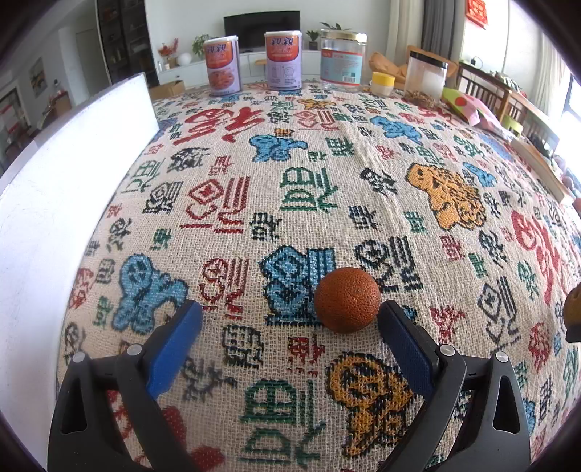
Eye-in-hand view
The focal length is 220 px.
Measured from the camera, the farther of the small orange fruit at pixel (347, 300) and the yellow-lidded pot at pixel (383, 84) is the yellow-lidded pot.
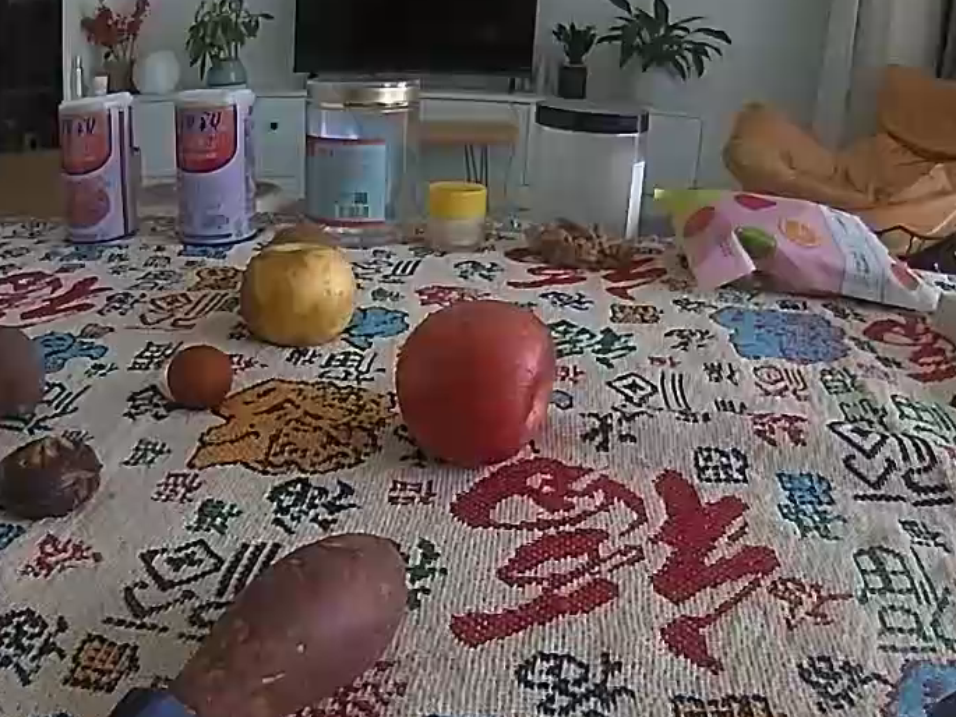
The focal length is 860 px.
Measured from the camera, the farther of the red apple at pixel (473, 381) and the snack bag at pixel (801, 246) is the snack bag.
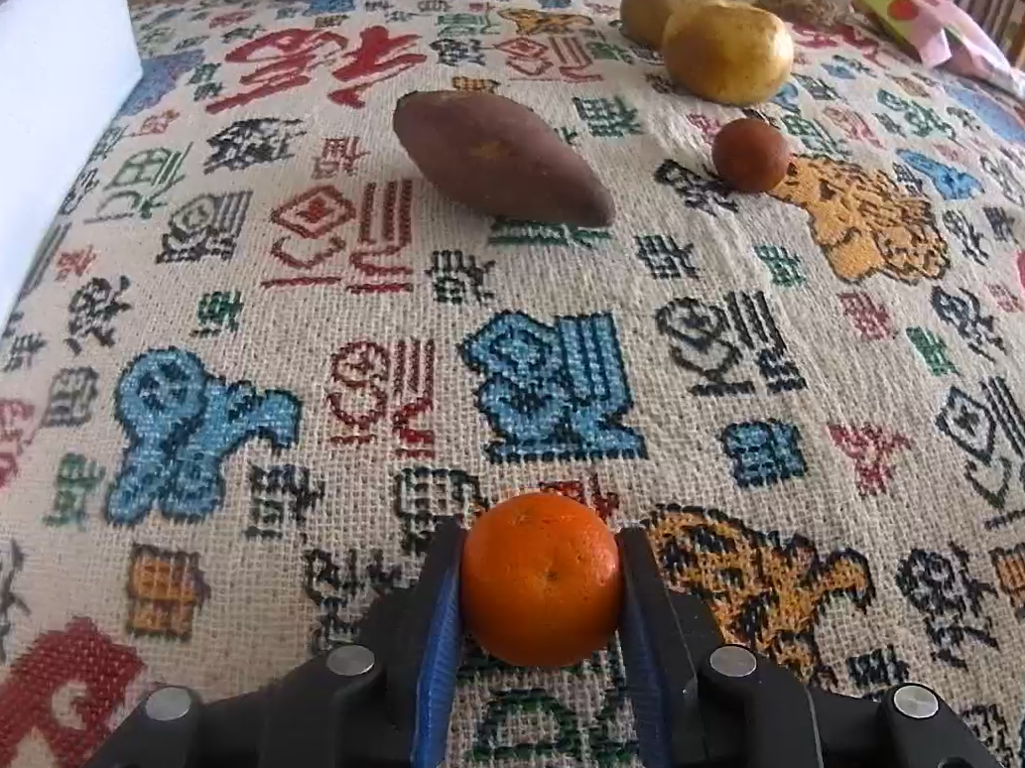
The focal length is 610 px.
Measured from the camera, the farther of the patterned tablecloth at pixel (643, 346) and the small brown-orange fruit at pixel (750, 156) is the small brown-orange fruit.
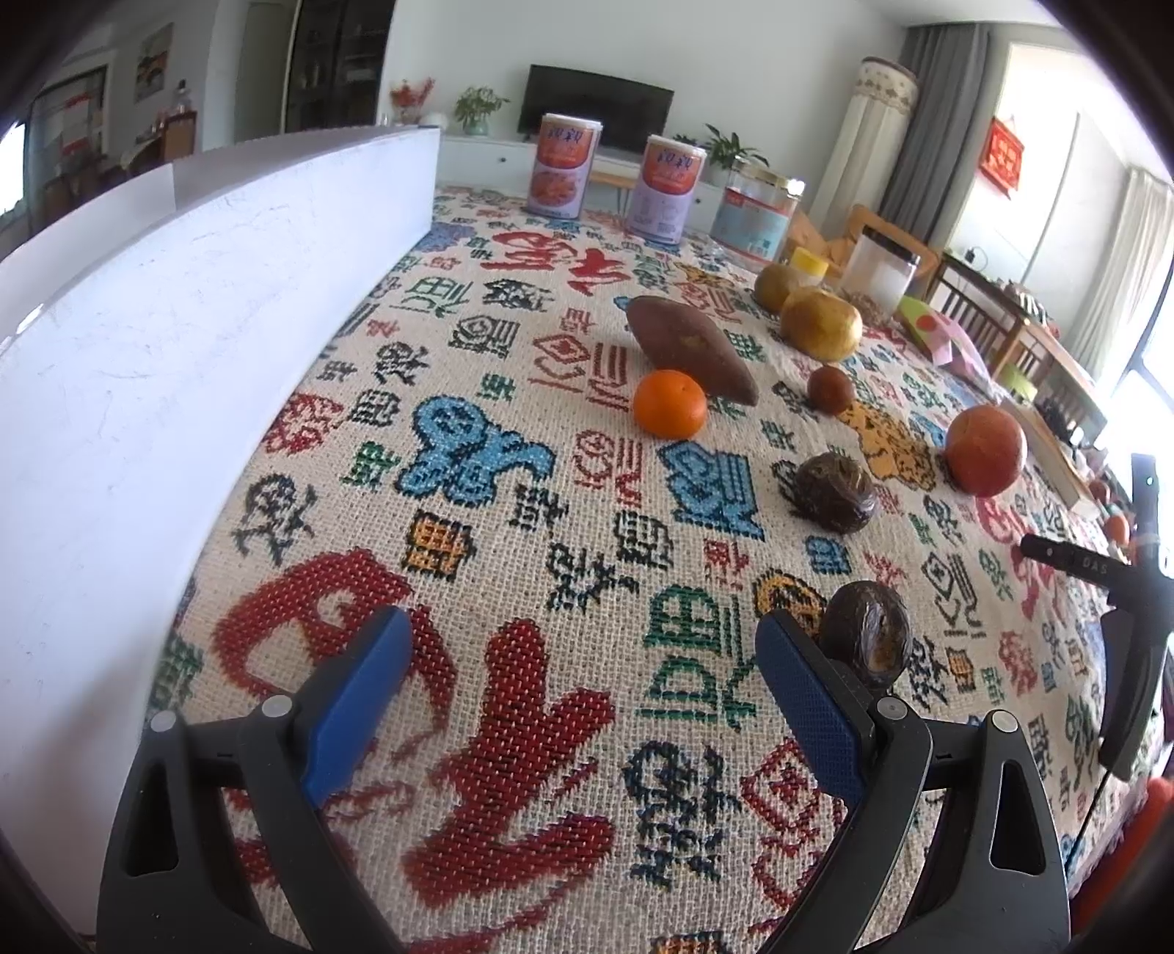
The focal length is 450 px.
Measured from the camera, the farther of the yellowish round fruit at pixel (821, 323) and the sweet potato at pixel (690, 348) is the yellowish round fruit.
